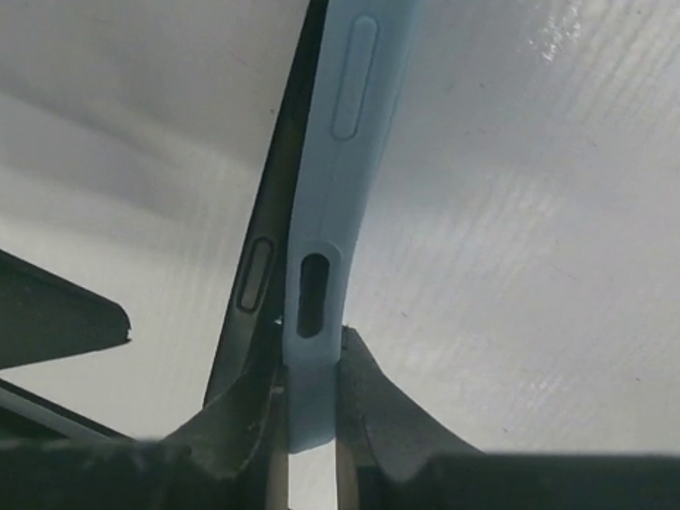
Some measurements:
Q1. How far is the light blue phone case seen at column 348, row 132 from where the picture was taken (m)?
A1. 0.086 m

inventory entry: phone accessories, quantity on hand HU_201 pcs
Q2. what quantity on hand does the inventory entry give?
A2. the quantity on hand is HU_201 pcs.

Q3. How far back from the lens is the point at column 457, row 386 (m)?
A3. 0.202 m

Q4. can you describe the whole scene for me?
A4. two dark gripper fingers at the bottom are pinching a light blue phone case that stretches up to the top edge. a slim dark object with a side button sits just left of it, and another dark pointed shape comes in from the left edge. the background is a pale, slightly shiny surface.

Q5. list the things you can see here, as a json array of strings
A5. ["light blue phone case", "dark object with a side button", "dark gripper fingers", "dark pointed shape", "pale shiny surface"]

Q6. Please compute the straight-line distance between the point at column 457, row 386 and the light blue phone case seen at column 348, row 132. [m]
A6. 0.138 m

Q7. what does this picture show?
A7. a gripper's dark fingers are closed around the end of a light blue phone case, above a pale surface.

